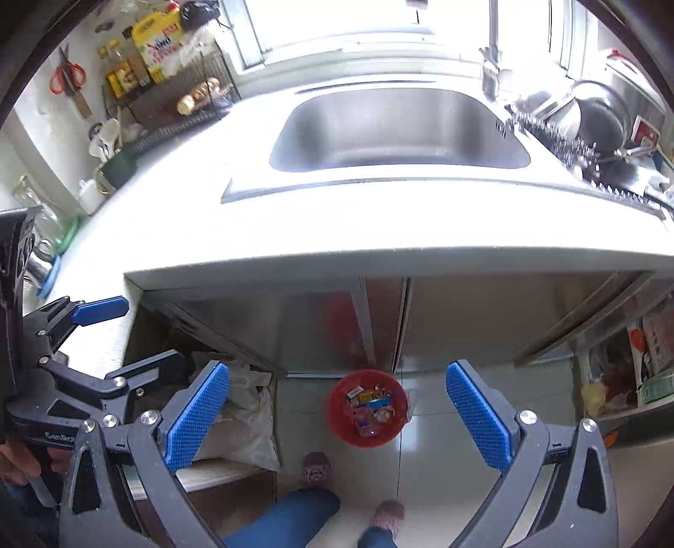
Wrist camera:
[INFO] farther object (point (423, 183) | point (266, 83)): Point (266, 83)
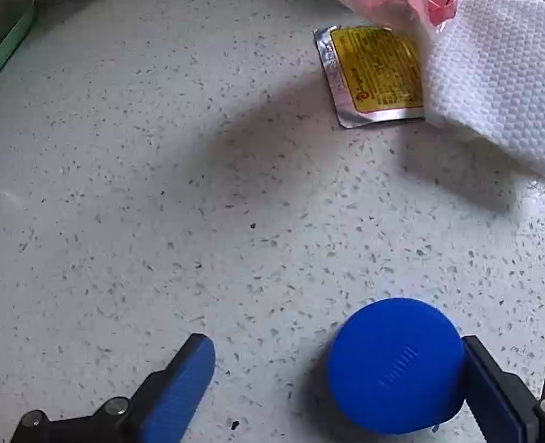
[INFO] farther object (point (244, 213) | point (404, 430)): Point (244, 213)
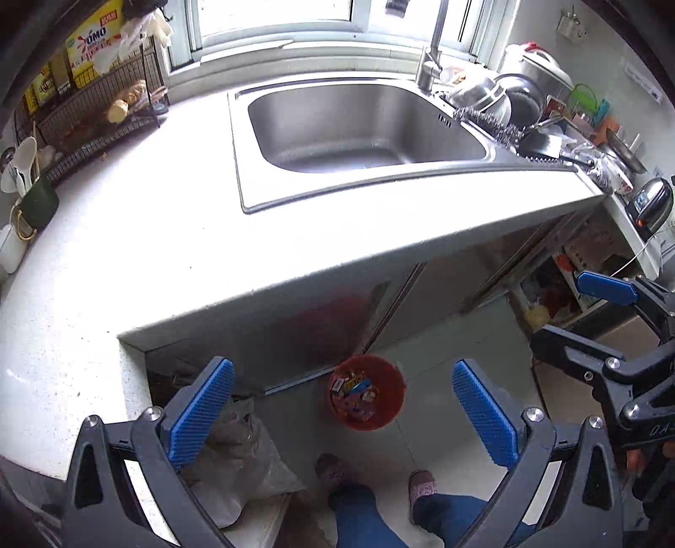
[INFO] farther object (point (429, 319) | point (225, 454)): Point (429, 319)
